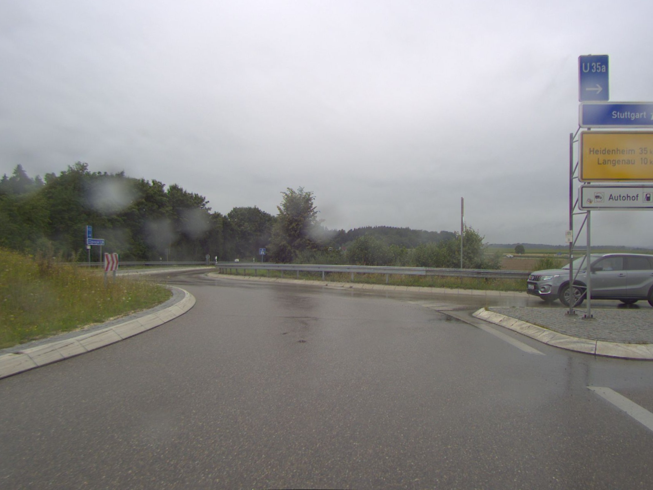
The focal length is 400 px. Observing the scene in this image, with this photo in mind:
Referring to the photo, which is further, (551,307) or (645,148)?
(551,307)

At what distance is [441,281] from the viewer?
57.5ft

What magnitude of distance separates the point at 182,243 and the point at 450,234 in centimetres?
5485

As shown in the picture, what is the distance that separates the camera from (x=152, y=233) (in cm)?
6277

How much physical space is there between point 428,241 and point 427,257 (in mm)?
839

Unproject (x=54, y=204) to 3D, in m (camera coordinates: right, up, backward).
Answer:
(-30.64, 4.35, -44.12)

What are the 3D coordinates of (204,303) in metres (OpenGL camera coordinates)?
(-3.28, -1.49, -10.60)

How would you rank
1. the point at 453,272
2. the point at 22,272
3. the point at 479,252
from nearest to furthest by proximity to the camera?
the point at 22,272
the point at 453,272
the point at 479,252

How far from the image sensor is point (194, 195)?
227 feet

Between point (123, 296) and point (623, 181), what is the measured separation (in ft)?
36.6

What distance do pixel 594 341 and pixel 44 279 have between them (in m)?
11.8

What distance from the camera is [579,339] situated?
21.4 ft

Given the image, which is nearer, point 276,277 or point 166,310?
point 166,310

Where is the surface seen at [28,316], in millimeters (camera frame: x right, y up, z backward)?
(-5177, -1196, -6767)

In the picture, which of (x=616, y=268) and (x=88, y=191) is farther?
(x=88, y=191)

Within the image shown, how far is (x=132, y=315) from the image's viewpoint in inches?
284

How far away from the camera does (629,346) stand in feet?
20.5

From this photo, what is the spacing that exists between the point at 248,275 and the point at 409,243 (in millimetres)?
10494

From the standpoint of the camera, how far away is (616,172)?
28.0 ft

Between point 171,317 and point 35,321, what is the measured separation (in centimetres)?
234

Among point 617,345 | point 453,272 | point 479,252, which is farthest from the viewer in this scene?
point 479,252

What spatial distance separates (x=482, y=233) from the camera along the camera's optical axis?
21.6 meters

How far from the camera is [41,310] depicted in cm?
749
